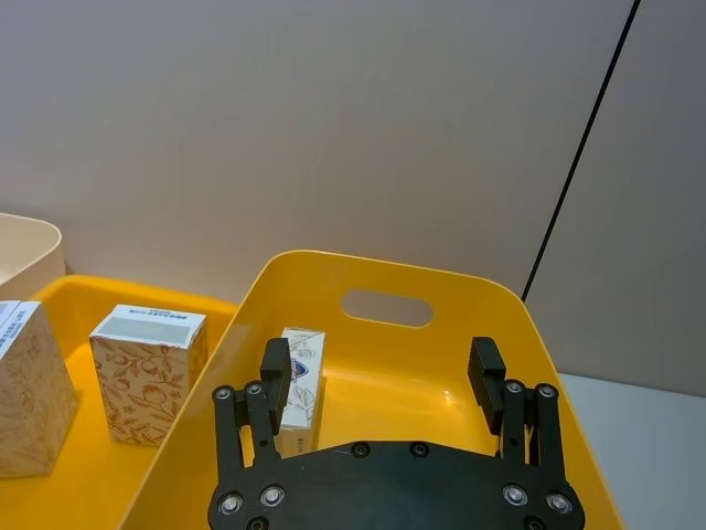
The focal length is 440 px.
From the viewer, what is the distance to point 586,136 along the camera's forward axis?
0.336 m

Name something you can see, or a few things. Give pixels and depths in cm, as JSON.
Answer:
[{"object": "deep yellow bin", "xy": [463, 318], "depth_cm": 37.1}]

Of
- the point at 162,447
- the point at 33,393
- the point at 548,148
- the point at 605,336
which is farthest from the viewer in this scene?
the point at 605,336

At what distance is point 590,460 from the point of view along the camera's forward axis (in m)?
0.211

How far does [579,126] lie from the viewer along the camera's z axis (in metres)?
0.332

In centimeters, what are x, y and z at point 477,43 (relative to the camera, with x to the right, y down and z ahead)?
(8.9, -16.1, 31.2)

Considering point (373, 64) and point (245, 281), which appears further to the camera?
point (245, 281)

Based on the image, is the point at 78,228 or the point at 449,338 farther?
the point at 78,228

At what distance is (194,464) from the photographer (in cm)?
22.1

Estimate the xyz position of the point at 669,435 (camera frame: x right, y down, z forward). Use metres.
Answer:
(0.287, 0.156, 0.392)

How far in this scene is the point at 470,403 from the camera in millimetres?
380

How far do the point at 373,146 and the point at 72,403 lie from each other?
307mm

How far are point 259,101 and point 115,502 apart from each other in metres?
0.307

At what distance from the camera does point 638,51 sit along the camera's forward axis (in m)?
0.303

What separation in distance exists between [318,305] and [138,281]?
215mm

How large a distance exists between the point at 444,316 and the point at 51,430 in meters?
0.301

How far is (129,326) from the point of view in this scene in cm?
27.3

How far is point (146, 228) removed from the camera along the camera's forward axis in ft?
1.391
